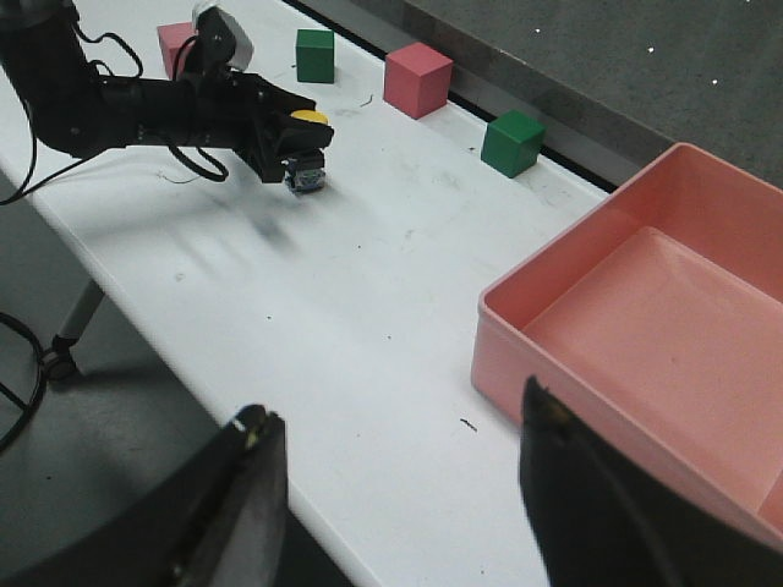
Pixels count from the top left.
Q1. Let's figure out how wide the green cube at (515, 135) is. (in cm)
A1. About 6.5 cm.

